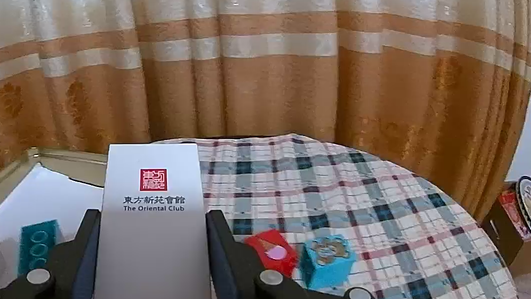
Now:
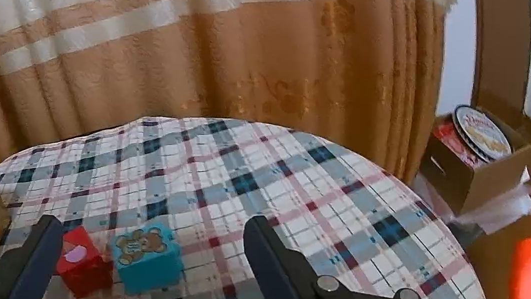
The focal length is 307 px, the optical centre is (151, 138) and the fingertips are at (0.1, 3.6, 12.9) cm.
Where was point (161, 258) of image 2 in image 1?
[346, 263]
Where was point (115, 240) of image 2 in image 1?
[309, 244]
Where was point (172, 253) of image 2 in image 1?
[353, 260]
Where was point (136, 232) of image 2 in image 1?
[325, 239]
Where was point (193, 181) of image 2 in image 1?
[345, 203]
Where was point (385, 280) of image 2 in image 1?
out of view
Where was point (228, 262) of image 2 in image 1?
[377, 272]
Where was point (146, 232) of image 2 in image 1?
[332, 241]
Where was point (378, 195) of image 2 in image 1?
[473, 240]
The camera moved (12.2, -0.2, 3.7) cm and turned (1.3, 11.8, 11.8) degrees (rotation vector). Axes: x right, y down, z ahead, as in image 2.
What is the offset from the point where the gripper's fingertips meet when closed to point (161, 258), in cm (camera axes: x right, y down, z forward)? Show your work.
Match in image 1: (346, 263)
Lens distortion: too large to triangulate
Depth by eye: about 18.3 cm
Right of the camera: about 0.6 cm
Down from the camera: about 7.6 cm
Offset = (right, down, depth) - fingertips = (0.6, 7.6, 18.3) - (0.1, 3.6, 12.9) = (0.5, 4.0, 5.4) cm
Between the fingers? no
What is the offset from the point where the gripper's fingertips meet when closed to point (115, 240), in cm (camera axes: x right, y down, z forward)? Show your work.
Match in image 1: (309, 244)
Lens distortion: too large to triangulate
Depth by eye: about 20.1 cm
Right of the camera: about -2.5 cm
Down from the camera: about 6.9 cm
Offset = (right, down, depth) - fingertips = (-2.5, 6.9, 20.1) - (0.1, 3.6, 12.9) = (-2.6, 3.3, 7.2) cm
Between the fingers? no
